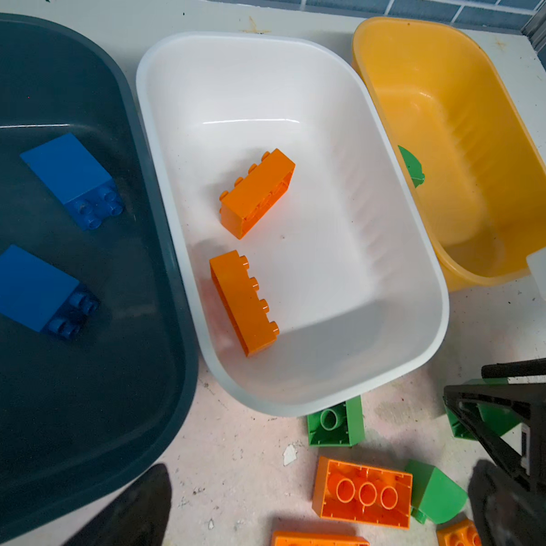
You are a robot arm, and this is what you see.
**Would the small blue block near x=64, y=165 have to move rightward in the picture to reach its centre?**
yes

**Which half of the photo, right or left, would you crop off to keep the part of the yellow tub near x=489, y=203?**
left

